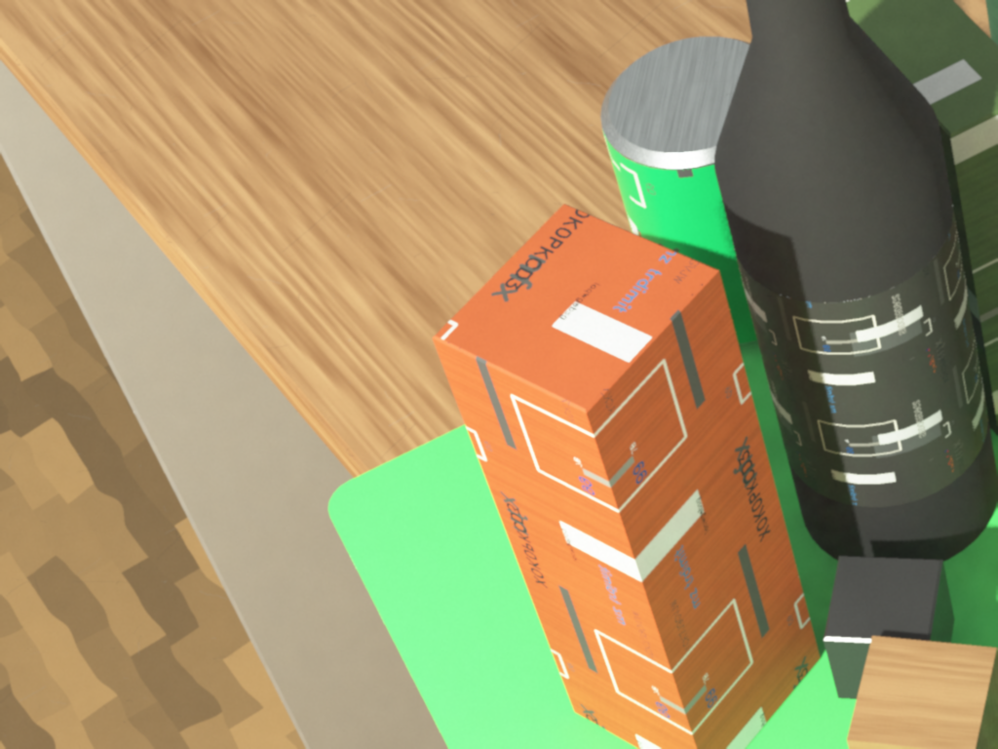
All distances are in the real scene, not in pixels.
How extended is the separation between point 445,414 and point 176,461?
2.081 ft

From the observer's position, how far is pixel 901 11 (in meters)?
0.98

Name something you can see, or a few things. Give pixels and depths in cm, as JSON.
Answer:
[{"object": "block", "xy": [883, 611], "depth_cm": 96.7}]

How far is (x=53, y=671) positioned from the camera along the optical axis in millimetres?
2305

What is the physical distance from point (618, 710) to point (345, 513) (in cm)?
17.6

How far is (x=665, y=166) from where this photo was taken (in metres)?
1.04

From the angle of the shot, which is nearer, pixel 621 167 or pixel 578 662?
pixel 578 662

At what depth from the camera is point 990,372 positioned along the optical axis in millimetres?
1026

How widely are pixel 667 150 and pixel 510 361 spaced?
219 mm

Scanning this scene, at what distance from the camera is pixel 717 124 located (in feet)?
3.44

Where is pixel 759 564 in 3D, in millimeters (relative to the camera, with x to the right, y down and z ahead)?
(90, 66, 945)

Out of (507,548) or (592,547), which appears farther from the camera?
(507,548)

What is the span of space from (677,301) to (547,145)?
39.1 cm

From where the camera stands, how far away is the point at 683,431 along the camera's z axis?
0.88 metres

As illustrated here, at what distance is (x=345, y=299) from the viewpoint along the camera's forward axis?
3.926ft

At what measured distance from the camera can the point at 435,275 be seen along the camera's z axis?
1193 millimetres

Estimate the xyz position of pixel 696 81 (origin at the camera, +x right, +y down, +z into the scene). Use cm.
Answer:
(7.7, -11.4, 106.7)

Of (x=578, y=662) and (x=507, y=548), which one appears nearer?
(x=578, y=662)
